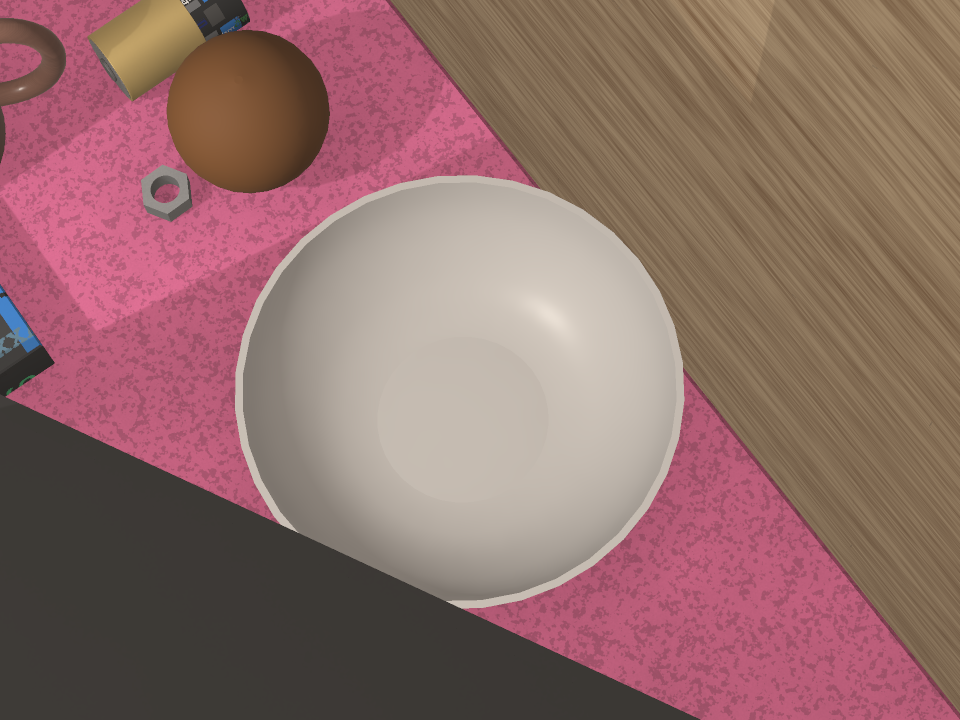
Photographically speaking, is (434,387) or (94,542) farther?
(434,387)

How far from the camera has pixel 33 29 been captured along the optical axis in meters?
0.921

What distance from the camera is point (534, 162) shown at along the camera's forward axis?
1.577m

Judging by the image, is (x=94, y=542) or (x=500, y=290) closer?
(x=94, y=542)

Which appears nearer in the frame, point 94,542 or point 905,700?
point 94,542

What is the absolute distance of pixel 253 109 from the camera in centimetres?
92.4

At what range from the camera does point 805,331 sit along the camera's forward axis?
1.271 m

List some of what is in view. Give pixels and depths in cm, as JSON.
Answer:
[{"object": "battery", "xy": [160, 38], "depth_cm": 96.9}, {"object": "nut", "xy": [160, 180], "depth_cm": 97.8}]

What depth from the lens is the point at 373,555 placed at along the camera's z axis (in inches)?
36.06

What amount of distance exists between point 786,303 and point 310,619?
832 millimetres

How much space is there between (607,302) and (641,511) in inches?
3.82

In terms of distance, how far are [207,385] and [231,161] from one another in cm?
9.5

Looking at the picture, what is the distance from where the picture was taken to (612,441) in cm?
93.4

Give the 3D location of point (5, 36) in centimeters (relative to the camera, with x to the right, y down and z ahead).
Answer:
(-18.6, -12.7, 91.4)

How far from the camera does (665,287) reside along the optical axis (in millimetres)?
1479

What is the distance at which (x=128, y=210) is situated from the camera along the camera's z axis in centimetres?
98.2

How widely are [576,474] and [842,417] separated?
0.411 meters

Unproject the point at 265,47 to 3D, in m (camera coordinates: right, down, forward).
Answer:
(-0.086, -0.126, 0.935)
